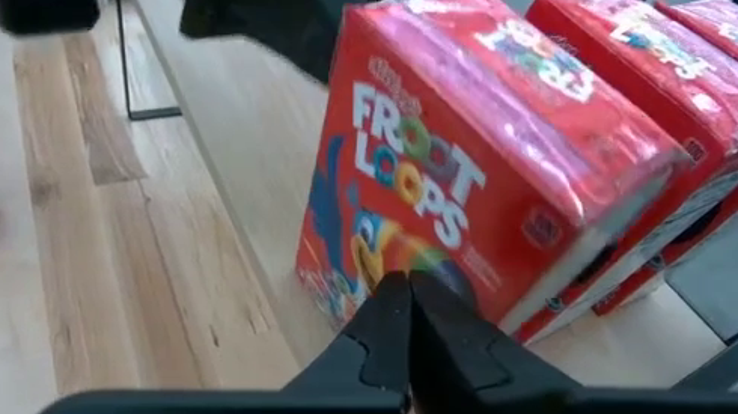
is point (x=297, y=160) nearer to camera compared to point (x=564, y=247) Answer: No.
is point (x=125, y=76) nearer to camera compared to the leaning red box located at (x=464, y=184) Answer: No.
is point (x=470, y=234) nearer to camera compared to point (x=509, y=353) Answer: No.
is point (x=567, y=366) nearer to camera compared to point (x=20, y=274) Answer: Yes.
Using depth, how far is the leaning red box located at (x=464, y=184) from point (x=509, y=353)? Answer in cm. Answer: 4.6
